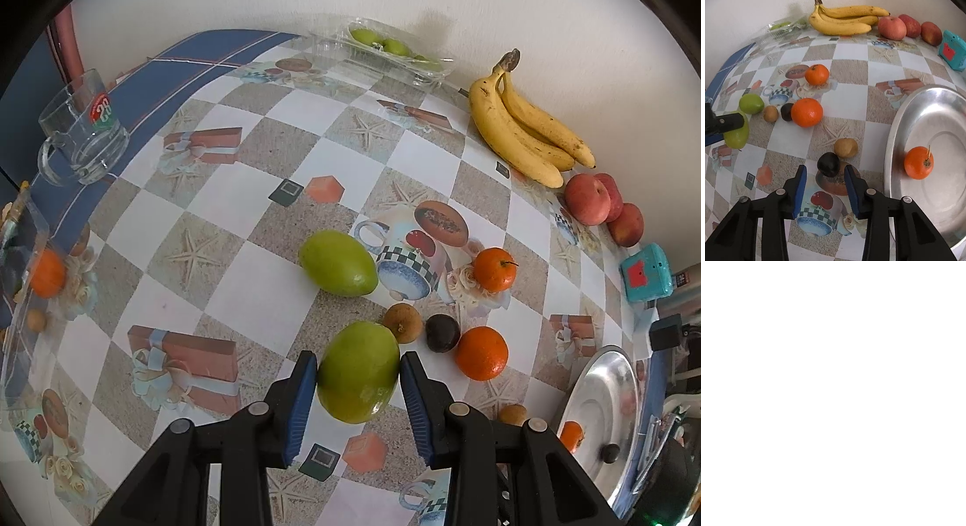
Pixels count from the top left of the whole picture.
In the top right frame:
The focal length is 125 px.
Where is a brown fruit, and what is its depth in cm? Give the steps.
Location: (845, 148)
Endpoints: (833, 150), (858, 146)
Apparent size = sqrt((858 - 833)^2 + (150 - 146)^2) = 25 px
Physical size: about 2.7 cm
Distance from the camera = focal length * physical size / apparent size = 125 * 2.7 / 25 = 13.5 cm
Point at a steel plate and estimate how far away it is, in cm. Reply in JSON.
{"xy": [892, 143], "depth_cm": 10.6}
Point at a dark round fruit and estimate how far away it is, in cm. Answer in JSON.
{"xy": [829, 164], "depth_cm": 12.4}
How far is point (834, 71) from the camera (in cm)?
19.2
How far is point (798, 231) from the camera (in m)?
0.12
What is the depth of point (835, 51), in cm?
21.1
